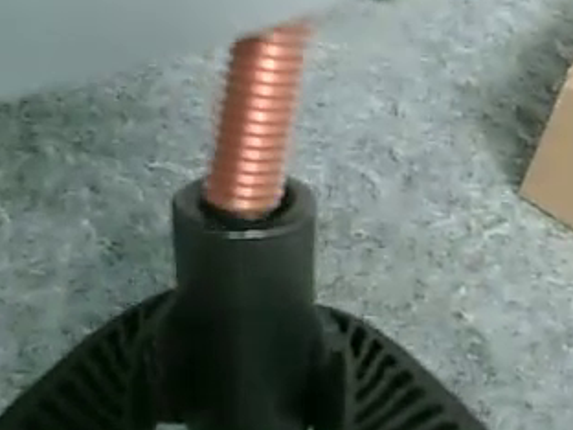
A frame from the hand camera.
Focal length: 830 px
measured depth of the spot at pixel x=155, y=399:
11 cm
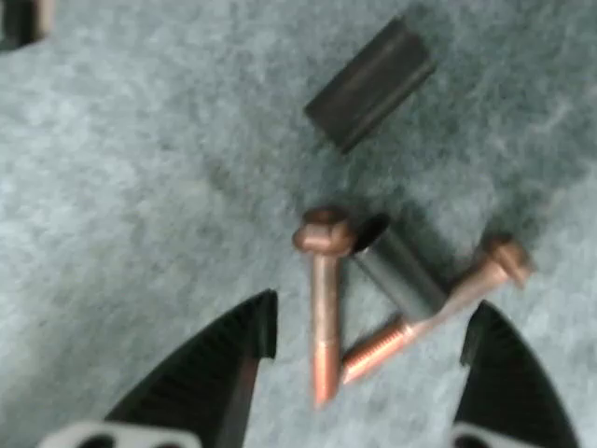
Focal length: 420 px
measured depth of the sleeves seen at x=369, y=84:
12 cm
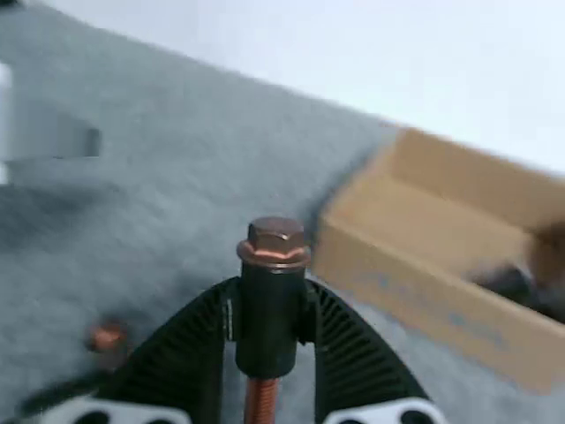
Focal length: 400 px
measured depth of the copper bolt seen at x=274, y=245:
11 cm
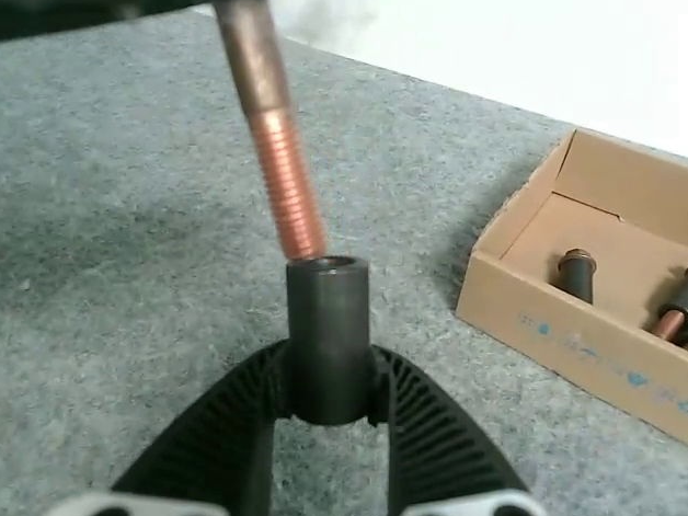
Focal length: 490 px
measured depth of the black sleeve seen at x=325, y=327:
11 cm
